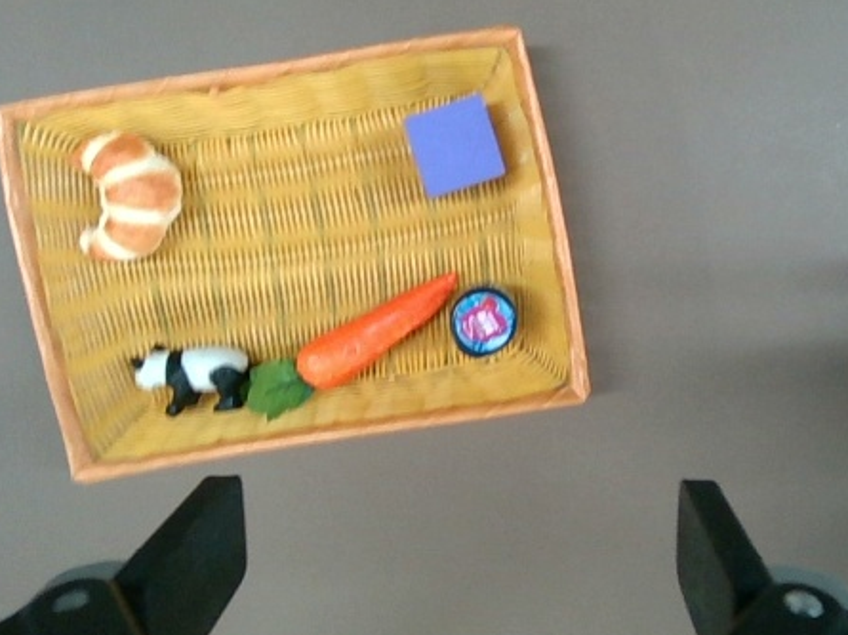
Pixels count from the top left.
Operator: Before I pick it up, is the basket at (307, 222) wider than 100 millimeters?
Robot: Yes
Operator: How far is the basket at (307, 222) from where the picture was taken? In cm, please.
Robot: 59.7 centimeters
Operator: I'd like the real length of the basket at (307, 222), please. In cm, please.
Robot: 39.6 centimeters
